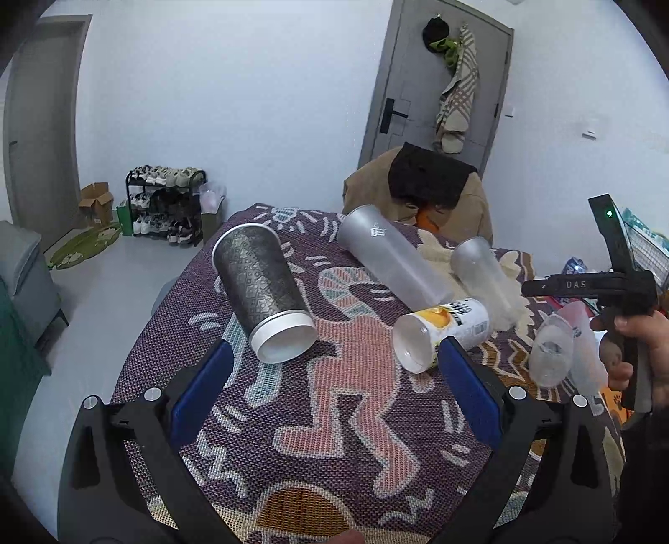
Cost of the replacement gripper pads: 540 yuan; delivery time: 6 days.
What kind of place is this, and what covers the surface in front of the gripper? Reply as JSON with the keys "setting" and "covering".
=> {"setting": "a room in a home", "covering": "a patterned woven cloth"}
Camera distance of the patterned cloth at pixel <293, 460>? Answer in centimeters.
=> 15.8
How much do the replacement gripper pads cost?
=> 540 yuan
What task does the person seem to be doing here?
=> They seem to be using hand-held grippers to pick up or sort the cups lying in front of them.
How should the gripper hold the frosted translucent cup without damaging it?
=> Close the jaws gently around its sides, since thin plastic can be crushed by a hard squeeze.
